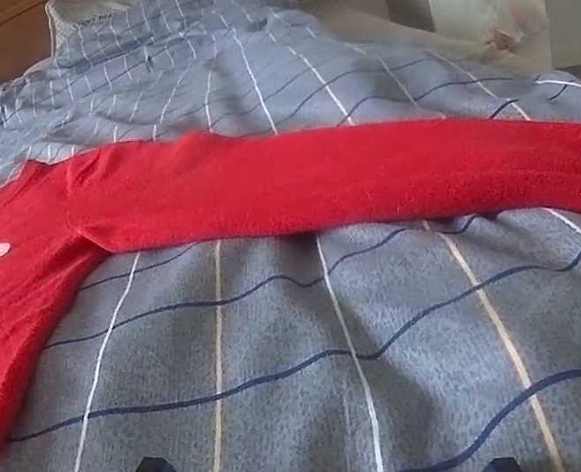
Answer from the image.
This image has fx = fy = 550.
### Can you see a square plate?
no

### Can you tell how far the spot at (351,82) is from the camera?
37.5 centimeters

